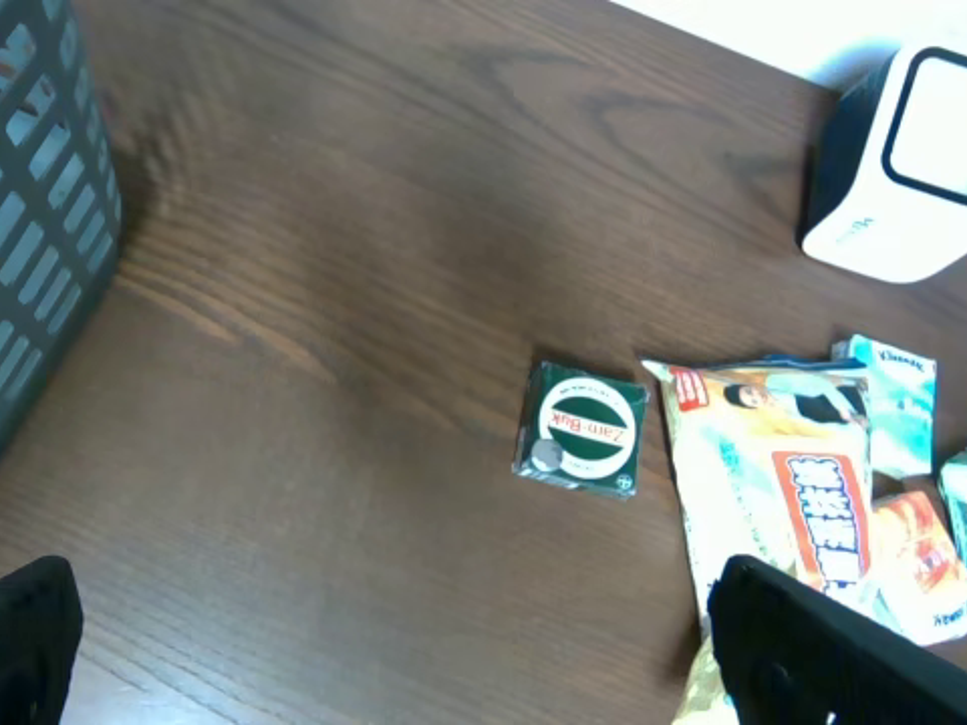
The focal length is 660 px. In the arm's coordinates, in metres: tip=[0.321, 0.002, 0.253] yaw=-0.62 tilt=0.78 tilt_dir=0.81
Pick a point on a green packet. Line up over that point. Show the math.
Green packet: pixel (583, 409)
Spot straight below the gripper: (312, 581)
Offset right in the image ≈ 0.141 m
Offset up in the image ≈ 0.091 m
Image right, in the arm's axes = (cos(yaw), sin(yaw)) = (cos(-0.62), sin(-0.62)) = (0.814, -0.581)
Image up, in the arm's axes = (-sin(yaw), cos(yaw)) = (0.581, 0.814)
Move = offset right · image right + offset up · image up = 0.141 · (0.814, -0.581) + 0.091 · (0.581, 0.814) = (0.168, -0.008) m
Target = tip + move = (0.321, 0.002) + (0.168, -0.008) = (0.489, -0.006) m
Distance to move = √(0.168² + (-0.008)²) = 0.168 m
Lined up already (within 0.02 m)? 0.168 ≥ 0.02, so no
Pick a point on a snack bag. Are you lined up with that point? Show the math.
Snack bag: pixel (768, 423)
Spot straight below the gripper: (312, 581)
Offset right in the image ≈ 0.230 m
Offset up in the image ≈ 0.081 m
Image right, in the arm's axes = (cos(yaw), sin(yaw)) = (cos(-0.62), sin(-0.62)) = (0.814, -0.581)
Image up, in the arm's axes = (-sin(yaw), cos(yaw)) = (0.581, 0.814)
Move = offset right · image right + offset up · image up = 0.230 · (0.814, -0.581) + 0.081 · (0.581, 0.814) = (0.234, -0.068) m
Target = tip + move = (0.321, 0.002) + (0.234, -0.068) = (0.555, -0.066) m
Distance to move = √(0.234² + (-0.068)²) = 0.244 m
Lined up (within 0.02 m)? 0.244 ≥ 0.02, so no
